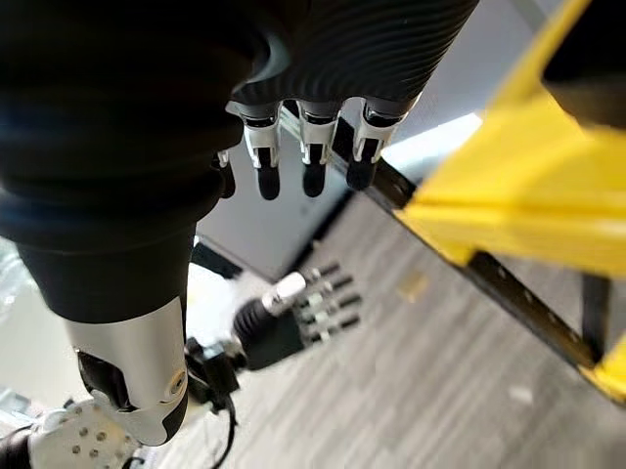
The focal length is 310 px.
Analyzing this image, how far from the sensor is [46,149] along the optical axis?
0.043m

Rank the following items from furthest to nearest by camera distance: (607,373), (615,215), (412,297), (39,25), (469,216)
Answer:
(412,297), (607,373), (469,216), (615,215), (39,25)

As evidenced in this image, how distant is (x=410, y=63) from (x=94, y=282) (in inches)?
3.48

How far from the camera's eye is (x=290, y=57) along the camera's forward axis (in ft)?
0.216

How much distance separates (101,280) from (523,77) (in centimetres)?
38.4

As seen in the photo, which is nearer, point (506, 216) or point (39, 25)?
point (39, 25)

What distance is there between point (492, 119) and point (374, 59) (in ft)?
0.937

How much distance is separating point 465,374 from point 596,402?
24.6 cm

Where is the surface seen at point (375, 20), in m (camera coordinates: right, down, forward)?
(0.016, -0.046, 0.062)

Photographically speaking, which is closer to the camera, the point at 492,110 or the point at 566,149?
the point at 566,149

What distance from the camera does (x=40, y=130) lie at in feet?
0.138

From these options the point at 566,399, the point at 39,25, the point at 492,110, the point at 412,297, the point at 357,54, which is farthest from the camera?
the point at 412,297

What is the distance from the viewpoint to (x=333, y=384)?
1.086 meters

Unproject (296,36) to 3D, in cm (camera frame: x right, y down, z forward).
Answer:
(0.0, -4.3, 6.2)

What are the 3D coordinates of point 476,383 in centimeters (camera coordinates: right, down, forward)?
(41.1, 30.5, 70.8)

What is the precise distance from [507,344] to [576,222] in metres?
0.680

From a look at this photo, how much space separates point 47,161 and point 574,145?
10.07 inches

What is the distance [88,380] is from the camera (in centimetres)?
10.2

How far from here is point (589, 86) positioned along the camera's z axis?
0.148 metres

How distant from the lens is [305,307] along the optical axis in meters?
0.302

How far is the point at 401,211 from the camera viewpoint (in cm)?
31.5

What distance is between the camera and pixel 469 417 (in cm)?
68.0

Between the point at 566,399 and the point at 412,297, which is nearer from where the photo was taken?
the point at 566,399
